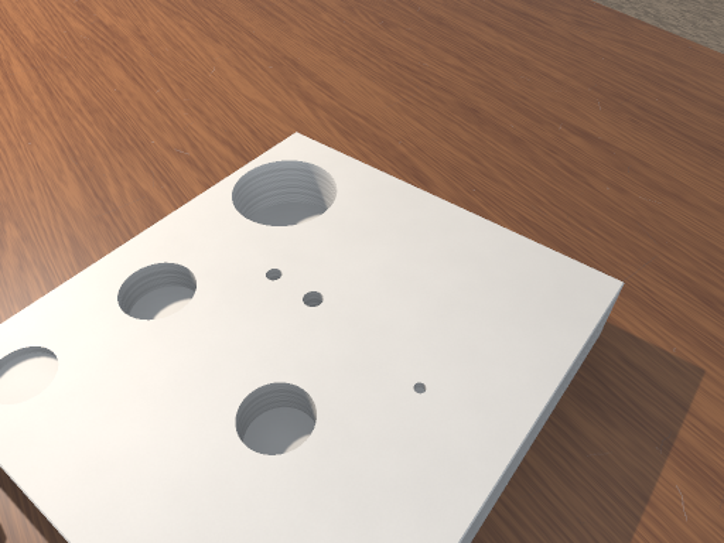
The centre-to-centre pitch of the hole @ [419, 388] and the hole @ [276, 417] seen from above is 5 cm.
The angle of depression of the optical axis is 46 deg.
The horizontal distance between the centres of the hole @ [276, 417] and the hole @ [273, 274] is 7 cm.
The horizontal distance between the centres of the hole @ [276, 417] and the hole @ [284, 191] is 13 cm.
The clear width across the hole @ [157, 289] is 3 cm.
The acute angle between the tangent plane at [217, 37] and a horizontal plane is 0 deg.
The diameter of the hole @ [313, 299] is 1 cm.
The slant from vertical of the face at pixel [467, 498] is 90 deg.
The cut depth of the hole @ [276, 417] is 2 cm.
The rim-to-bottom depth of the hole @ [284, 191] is 3 cm.
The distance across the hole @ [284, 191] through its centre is 5 cm.
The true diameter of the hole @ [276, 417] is 3 cm.
